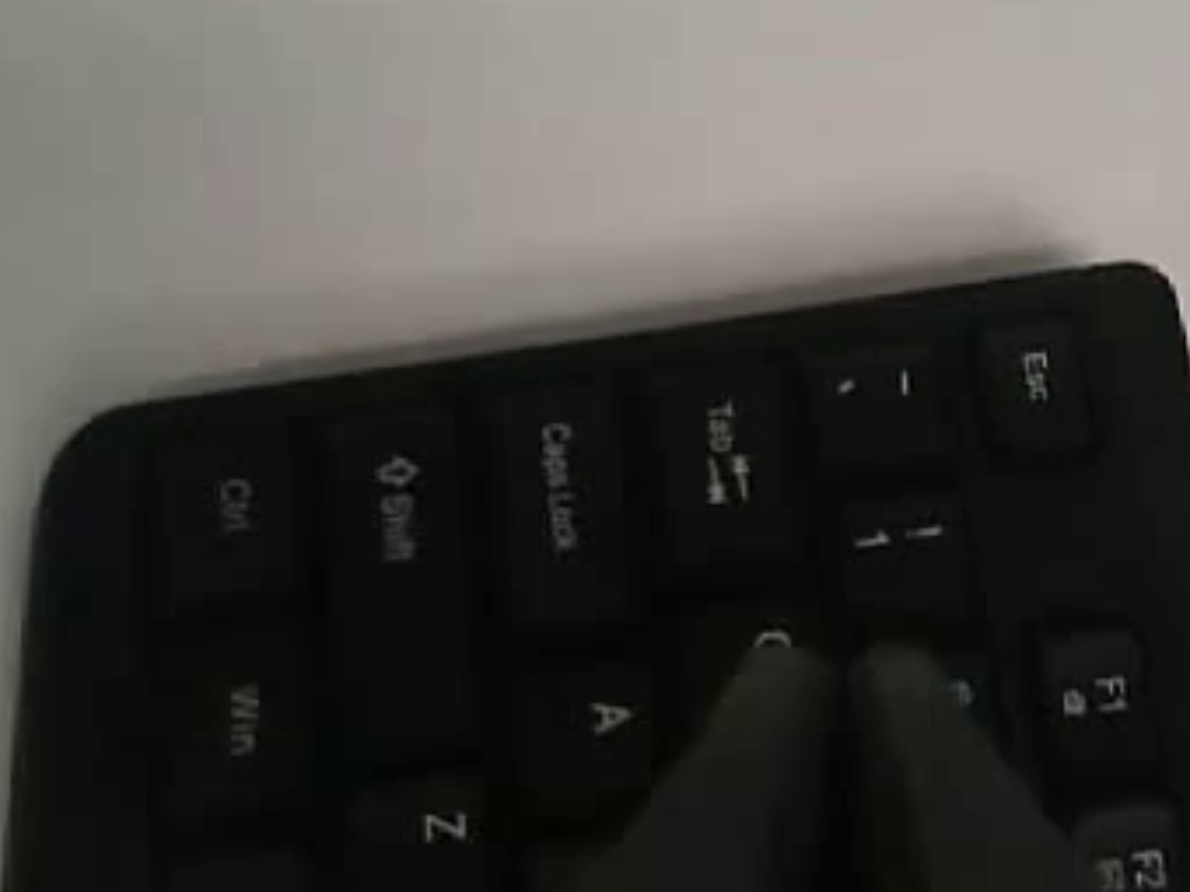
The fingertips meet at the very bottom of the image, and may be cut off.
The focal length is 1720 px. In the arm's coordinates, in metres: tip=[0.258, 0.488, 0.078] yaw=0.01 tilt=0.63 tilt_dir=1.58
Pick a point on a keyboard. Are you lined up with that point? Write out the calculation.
Keyboard: at (379, 634)
Spot straight below the gripper: (810, 869)
Error right in the picture ≈ -0.050 m
Error up in the picture ≈ 0.024 m
Picture right, in the arm's axes = (cos(yaw), sin(yaw)) = (cos(0.01), sin(0.01)) = (1.000, 0.010)
Picture up, in the arm's axes = (-sin(yaw), cos(yaw)) = (-0.010, 1.000)
Move = error right · picture right + error up · picture up = -0.050 · (1.000, 0.010) + 0.024 · (-0.010, 1.000) = (-0.050, 0.024) m
New position = tip + move = (0.258, 0.488) + (-0.050, 0.024) = (0.208, 0.512) m
Length of the move = √((-0.050)² + 0.024²) = 0.055 m
Lined up (within 0.02 m)? 0.055 ≥ 0.02, so no
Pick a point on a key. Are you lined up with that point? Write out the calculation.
Key: at (558, 442)
Spot straight below the gripper: (810, 869)
Error right in the picture ≈ -0.031 m
Error up in the picture ≈ 0.047 m
Picture right, in the arm's axes = (cos(yaw), sin(yaw)) = (cos(0.01), sin(0.01)) = (1.000, 0.010)
Picture up, in the arm's axes = (-sin(yaw), cos(yaw)) = (-0.010, 1.000)
Move = error right · picture right + error up · picture up = -0.031 · (1.000, 0.010) + 0.047 · (-0.010, 1.000) = (-0.031, 0.047) m
New position = tip + move = (0.258, 0.488) + (-0.031, 0.047) = (0.227, 0.535) m
Length of the move = √((-0.031)² + 0.047²) = 0.056 m
Lined up (within 0.02 m)? 0.056 ≥ 0.02, so no
